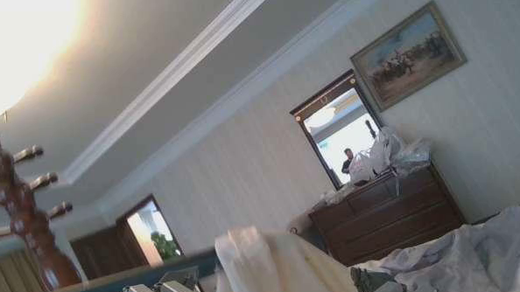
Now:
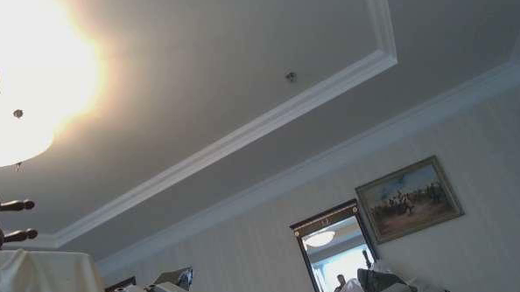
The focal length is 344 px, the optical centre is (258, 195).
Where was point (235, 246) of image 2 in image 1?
[239, 143]
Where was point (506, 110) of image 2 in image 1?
out of view
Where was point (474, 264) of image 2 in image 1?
[478, 111]
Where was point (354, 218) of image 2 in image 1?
[352, 90]
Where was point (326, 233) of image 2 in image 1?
[327, 111]
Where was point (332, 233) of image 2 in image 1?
[332, 110]
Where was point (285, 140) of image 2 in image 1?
[268, 19]
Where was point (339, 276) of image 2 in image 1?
[346, 150]
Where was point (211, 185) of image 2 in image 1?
[201, 87]
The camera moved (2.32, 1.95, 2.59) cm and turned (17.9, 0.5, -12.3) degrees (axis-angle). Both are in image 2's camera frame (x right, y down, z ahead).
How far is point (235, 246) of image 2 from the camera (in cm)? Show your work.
In image 1: (239, 143)
Lens distortion: small
With the camera's turn undone = (239, 143) rotated by (-17.9, -0.5, 12.3) degrees = (236, 247)
Disparity in x = 236 - 235 = 1 px, too small to triangulate
Depth: about 400.9 cm
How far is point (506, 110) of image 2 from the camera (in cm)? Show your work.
In image 1: out of view, so can't triangulate
Depth: about 303.6 cm
